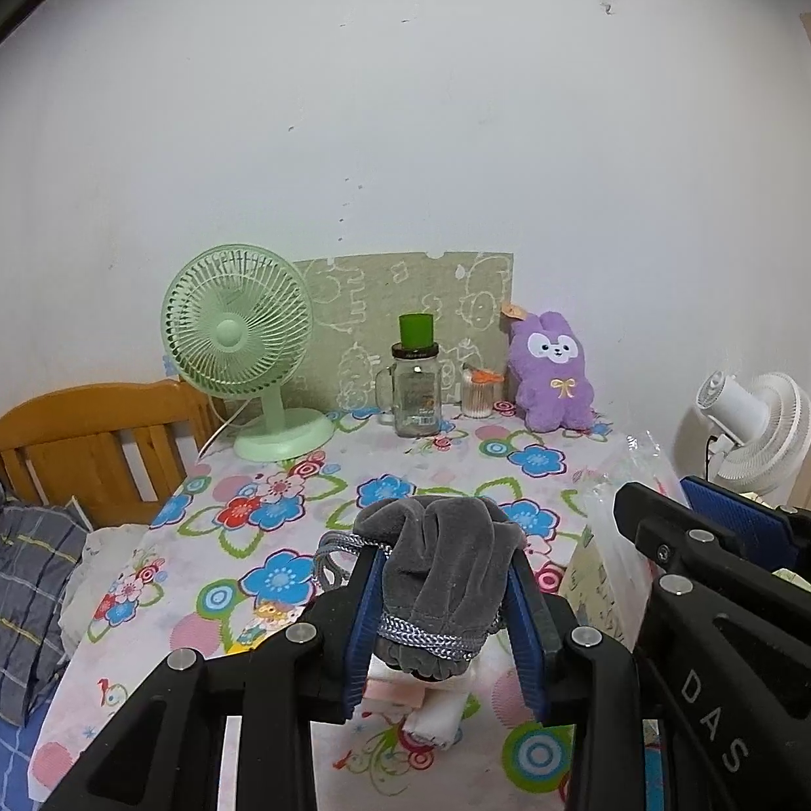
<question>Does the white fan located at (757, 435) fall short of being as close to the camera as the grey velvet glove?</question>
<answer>yes</answer>
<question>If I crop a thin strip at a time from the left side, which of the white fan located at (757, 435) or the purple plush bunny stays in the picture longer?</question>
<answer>the white fan</answer>
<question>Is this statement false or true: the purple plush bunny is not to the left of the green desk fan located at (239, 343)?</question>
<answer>true</answer>
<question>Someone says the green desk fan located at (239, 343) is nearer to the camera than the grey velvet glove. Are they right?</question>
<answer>no</answer>
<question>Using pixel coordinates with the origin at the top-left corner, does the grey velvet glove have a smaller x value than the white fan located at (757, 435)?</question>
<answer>yes</answer>
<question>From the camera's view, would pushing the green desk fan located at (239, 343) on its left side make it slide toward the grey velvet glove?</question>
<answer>yes</answer>
